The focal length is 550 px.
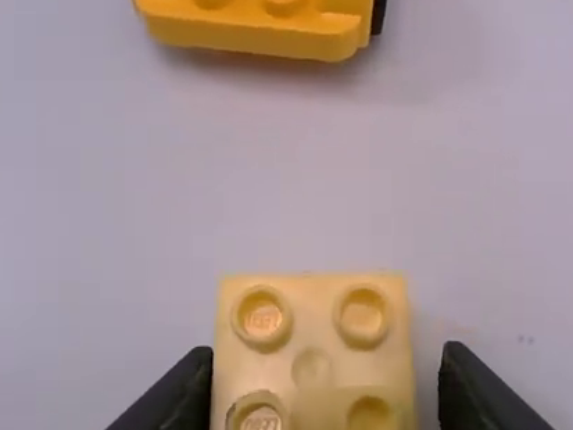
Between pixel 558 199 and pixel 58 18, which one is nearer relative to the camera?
pixel 558 199

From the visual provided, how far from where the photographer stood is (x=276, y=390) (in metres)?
0.086

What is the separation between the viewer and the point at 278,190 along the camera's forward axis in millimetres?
122

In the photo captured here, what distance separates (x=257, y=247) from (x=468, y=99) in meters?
0.063

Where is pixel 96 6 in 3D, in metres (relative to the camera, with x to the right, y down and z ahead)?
(-0.052, -0.057, 0.148)

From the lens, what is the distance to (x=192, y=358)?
0.088m

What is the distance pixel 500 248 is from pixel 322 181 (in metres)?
0.041

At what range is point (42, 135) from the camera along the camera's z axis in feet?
0.433

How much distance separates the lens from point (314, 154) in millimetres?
125

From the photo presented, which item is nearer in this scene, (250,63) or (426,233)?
(426,233)

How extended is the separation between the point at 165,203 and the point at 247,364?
0.048m

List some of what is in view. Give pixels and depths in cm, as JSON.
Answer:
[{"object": "block", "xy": [312, 369], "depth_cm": 8.7}]

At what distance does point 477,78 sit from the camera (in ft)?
0.430

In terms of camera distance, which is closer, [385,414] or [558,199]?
[385,414]

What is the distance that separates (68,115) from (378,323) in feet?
0.298

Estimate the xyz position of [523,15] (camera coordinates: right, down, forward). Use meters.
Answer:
(0.064, -0.053, 0.138)

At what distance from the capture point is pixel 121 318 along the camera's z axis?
0.113m

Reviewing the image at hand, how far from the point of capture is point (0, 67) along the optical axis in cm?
14.1
